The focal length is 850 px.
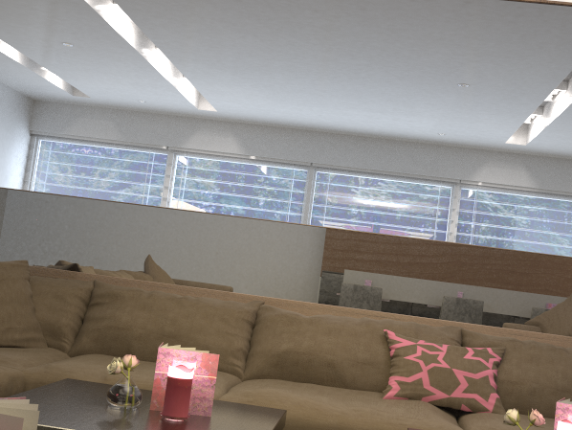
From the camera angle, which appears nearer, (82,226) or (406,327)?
(406,327)

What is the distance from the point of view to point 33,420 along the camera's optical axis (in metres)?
1.19

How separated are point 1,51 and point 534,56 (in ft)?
16.2

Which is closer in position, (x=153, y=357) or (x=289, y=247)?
(x=153, y=357)

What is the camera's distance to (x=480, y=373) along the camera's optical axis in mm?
3039

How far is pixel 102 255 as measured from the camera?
12.0 feet

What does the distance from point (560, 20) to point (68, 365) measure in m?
3.63

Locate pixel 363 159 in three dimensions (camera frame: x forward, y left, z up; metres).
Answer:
(10.05, -0.93, 0.66)

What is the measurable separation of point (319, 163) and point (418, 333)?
7.00 metres

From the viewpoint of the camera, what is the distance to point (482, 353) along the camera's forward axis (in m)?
3.11

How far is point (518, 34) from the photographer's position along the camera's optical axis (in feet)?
17.8

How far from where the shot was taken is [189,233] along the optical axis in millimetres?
3622

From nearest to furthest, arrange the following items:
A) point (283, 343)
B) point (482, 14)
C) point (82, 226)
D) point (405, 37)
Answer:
point (283, 343), point (82, 226), point (482, 14), point (405, 37)

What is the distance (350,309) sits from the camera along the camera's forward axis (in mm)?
3521

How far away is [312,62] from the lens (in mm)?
6854

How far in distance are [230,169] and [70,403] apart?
8.32 metres

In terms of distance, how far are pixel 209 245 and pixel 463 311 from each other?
1.09 metres

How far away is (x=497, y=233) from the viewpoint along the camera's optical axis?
998 centimetres

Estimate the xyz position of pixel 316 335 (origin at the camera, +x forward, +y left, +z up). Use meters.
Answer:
(3.20, -0.11, -0.45)

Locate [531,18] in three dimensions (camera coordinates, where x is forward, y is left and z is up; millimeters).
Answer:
(5076, -1489, 1190)

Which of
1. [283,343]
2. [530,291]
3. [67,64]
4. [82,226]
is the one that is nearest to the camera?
[283,343]

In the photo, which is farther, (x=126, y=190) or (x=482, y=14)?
(x=126, y=190)

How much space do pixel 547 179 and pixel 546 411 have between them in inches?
282
